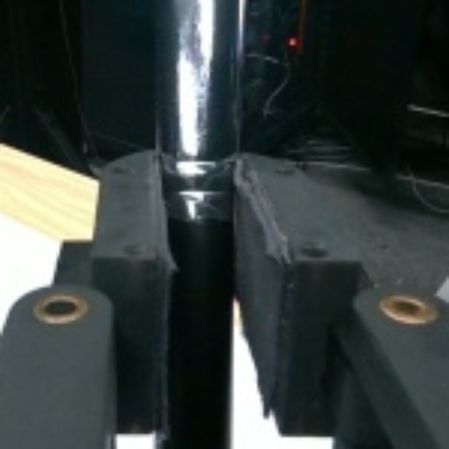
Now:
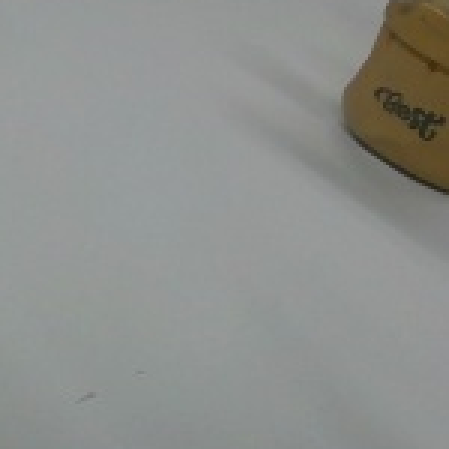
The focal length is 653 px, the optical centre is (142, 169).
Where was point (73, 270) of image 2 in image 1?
out of view
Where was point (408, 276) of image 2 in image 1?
out of view
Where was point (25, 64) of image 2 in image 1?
out of view
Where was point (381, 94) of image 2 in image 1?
out of view
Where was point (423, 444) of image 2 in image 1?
out of view
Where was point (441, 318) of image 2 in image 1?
out of view
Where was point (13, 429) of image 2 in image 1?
out of view
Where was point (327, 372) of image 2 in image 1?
out of view
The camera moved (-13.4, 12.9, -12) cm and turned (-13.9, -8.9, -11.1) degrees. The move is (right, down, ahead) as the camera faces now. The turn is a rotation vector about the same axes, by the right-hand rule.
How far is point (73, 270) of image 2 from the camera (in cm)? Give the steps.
Match in image 1: out of view, so can't triangulate
Depth by eye ~ 24.7 cm
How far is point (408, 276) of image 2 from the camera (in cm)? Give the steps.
Match in image 1: out of view, so can't triangulate
Depth by eye ~ 25.3 cm
